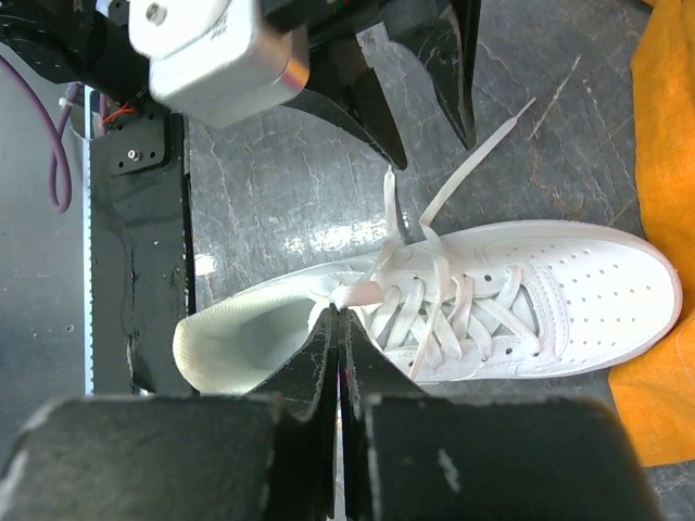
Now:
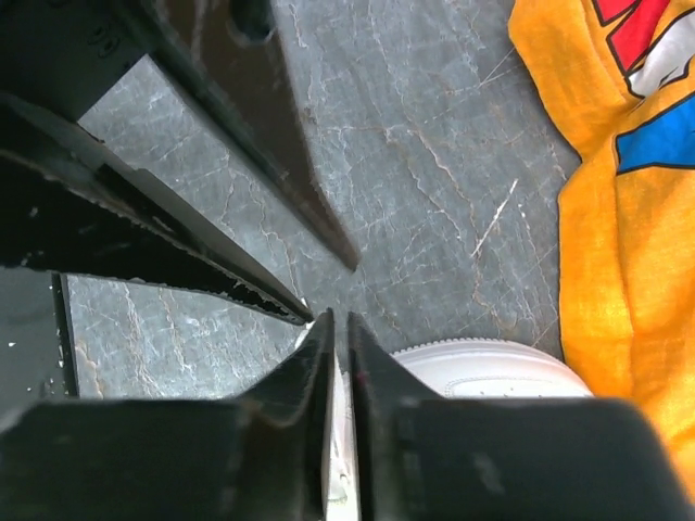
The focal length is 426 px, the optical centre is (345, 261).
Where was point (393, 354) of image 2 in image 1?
[441, 235]
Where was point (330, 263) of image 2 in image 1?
[385, 161]
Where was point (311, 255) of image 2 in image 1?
[369, 156]
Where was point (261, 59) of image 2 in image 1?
moved
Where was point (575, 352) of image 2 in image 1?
[657, 226]
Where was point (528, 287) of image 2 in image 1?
[597, 165]
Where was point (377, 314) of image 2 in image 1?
[429, 203]
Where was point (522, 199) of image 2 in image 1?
[588, 73]
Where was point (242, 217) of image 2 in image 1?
[314, 130]
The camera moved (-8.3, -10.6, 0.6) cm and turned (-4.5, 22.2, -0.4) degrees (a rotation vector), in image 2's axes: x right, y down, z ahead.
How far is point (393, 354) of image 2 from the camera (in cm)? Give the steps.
Match in image 1: (441, 235)
Lens distortion: small
Corrected for the turn = (441, 235) rotated by (4.5, -22.2, 0.4) degrees = (274, 201)
Disparity in y = 201 - 354 = -153 px
Pixels from centre = 201 - 261 = -60 px
Depth = (focal length * move down - pixels from centre * move ahead) / disparity = (426 * (-10.6) - (-60) * 0.6) / (-153) = (-4515.6 - (-36)) / (-153) = -4479.6 / (-153) = 29.3 cm
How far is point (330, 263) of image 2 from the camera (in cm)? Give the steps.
Match in image 1: (385, 161)
Lens distortion: small
Corrected for the turn = (385, 161) rotated by (4.5, -22.2, 0.4) degrees = (216, 119)
Disparity in y = 119 - 263 = -144 px
Pixels from centre = 119 - 261 = -142 px
Depth = (focal length * move down - pixels from centre * move ahead) / disparity = (426 * (-10.6) - (-142) * 0.6) / (-144) = (-4515.6 - (-85.2)) / (-144) = -4430.4 / (-144) = 30.8 cm
